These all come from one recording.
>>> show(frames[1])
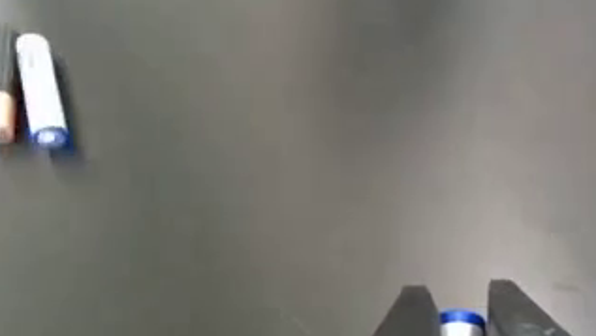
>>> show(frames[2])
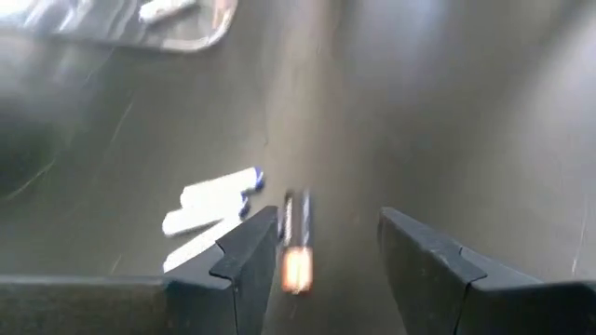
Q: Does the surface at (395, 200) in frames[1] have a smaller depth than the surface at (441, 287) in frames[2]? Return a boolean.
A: false
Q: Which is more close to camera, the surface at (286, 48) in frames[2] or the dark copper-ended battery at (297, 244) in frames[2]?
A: dark copper-ended battery at (297, 244) in frames[2]
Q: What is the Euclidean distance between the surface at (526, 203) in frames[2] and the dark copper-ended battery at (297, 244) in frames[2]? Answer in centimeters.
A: 12.7
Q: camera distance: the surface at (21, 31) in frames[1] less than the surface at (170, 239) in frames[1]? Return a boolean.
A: false
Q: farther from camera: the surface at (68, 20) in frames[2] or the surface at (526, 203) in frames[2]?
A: surface at (68, 20) in frames[2]
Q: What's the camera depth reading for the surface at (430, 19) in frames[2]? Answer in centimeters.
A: 21.6
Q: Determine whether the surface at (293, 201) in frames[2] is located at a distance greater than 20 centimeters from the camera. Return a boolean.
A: false
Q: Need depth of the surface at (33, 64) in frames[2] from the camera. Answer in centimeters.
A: 20.3
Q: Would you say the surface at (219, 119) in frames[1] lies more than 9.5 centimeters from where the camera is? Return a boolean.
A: true
